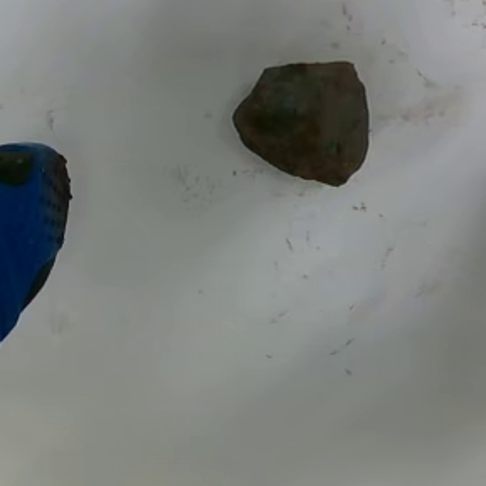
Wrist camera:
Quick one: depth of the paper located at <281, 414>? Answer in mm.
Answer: 177 millimeters.
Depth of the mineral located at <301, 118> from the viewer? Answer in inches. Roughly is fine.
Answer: 5 inches.
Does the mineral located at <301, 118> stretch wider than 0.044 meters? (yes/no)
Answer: No.
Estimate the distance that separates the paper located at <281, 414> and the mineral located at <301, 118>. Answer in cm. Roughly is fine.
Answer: 10 centimeters.
